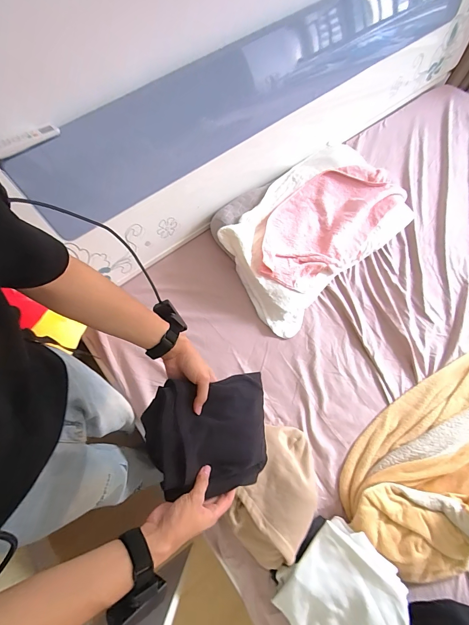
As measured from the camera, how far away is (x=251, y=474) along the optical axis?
0.571 metres

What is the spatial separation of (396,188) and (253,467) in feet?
3.230

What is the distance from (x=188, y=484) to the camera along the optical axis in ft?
1.566

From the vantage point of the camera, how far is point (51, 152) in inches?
36.44

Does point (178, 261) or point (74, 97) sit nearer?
point (74, 97)

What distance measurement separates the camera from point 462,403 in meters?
0.853

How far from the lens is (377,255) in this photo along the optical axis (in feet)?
3.467

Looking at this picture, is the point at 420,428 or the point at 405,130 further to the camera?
the point at 405,130

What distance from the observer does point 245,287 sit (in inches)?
39.29

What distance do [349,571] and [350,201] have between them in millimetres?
1014

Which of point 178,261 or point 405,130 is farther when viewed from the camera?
point 405,130

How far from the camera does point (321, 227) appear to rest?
39.77 inches

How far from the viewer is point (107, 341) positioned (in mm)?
933

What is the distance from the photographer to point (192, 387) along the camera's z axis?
0.528 m

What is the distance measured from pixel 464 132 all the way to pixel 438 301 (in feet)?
2.433

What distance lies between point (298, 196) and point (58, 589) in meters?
1.057

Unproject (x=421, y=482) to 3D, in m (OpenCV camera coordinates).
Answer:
(0.479, 0.438, 0.786)

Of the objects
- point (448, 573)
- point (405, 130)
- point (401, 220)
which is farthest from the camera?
point (405, 130)

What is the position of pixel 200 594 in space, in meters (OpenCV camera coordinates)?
(-0.130, 1.064, 1.153)

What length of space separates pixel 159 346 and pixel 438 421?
31.33 inches

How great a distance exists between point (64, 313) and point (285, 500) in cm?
64.2

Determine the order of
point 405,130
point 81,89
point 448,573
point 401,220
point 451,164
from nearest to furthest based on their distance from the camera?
1. point 81,89
2. point 448,573
3. point 401,220
4. point 451,164
5. point 405,130

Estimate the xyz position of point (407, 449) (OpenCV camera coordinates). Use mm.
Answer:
(460, 365, 813)
